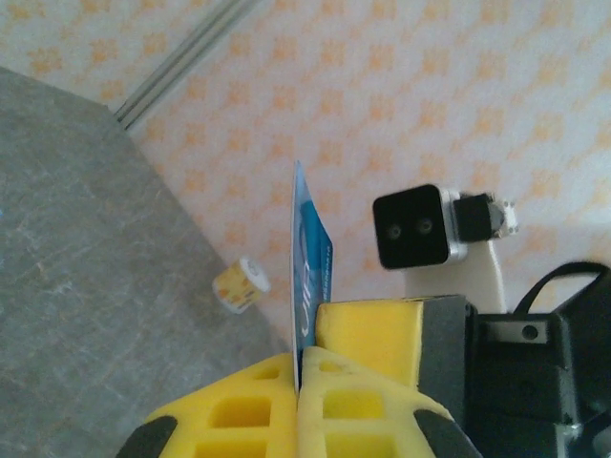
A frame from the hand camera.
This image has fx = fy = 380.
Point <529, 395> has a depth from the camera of 13.8 cm.
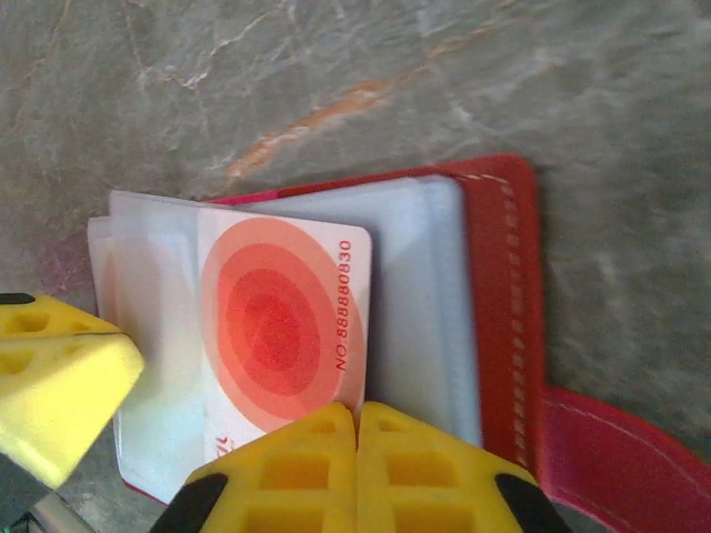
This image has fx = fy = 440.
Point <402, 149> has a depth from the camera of 8.8 cm.
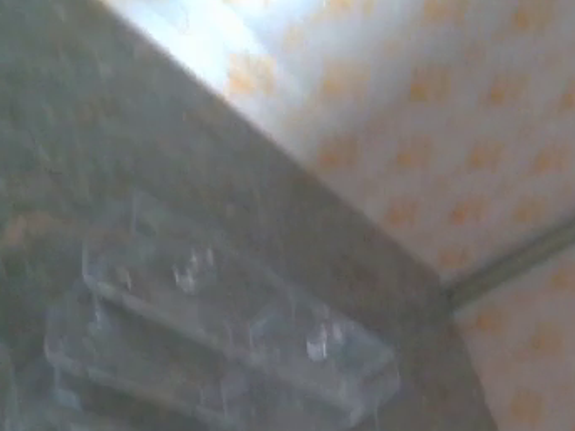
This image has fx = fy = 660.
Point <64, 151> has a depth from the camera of 42.1 cm.
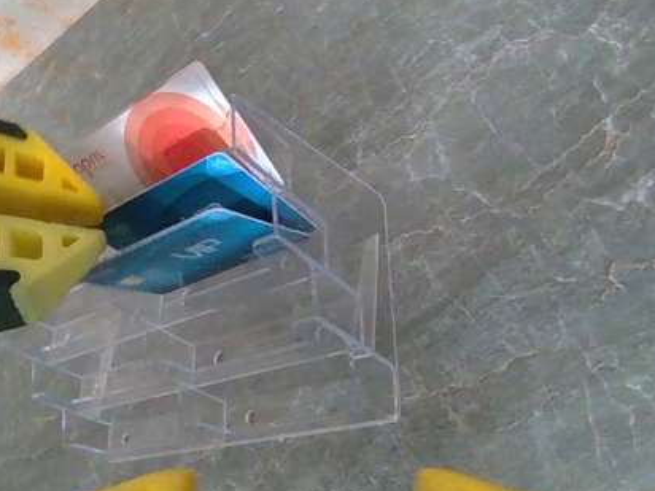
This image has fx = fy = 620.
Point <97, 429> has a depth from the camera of 37.0 cm.
